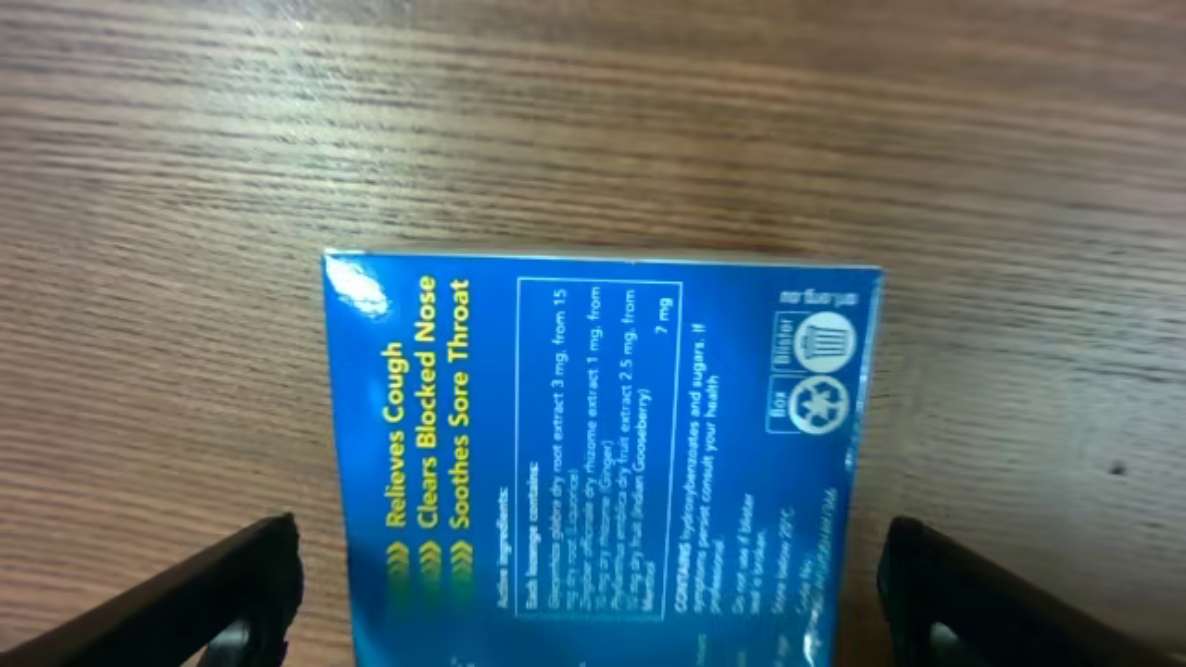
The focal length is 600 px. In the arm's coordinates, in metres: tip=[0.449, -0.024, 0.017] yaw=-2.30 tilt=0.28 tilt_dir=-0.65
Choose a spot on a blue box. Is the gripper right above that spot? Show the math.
Blue box: at (599, 406)
Spot straight below the gripper: (590, 548)
Error right in the picture ≈ 0.001 m
Error up in the picture ≈ 0.024 m
Picture right, in the arm's axes = (cos(yaw), sin(yaw)) = (cos(-2.30), sin(-2.30)) = (-0.666, -0.746)
Picture up, in the arm's axes = (-sin(yaw), cos(yaw)) = (0.746, -0.666)
Move = error right × picture right + error up × picture up = 0.001 × (-0.666, -0.746) + 0.024 × (0.746, -0.666) = (0.017, -0.017) m
Goal = tip + move = (0.449, -0.024) + (0.017, -0.017) = (0.466, -0.041) m
Distance to move = √(0.017² + (-0.017)²) = 0.024 m
Lined up (within 0.02 m)? 0.024 ≥ 0.02, so no
